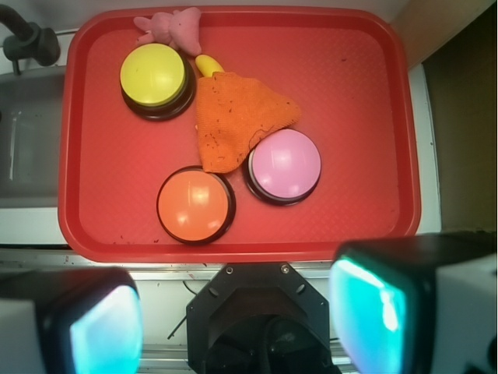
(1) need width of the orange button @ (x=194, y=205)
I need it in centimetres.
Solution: 8.4 cm
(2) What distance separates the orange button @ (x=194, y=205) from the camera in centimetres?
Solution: 27.0 cm
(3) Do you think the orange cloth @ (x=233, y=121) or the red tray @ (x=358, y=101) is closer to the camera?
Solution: The orange cloth
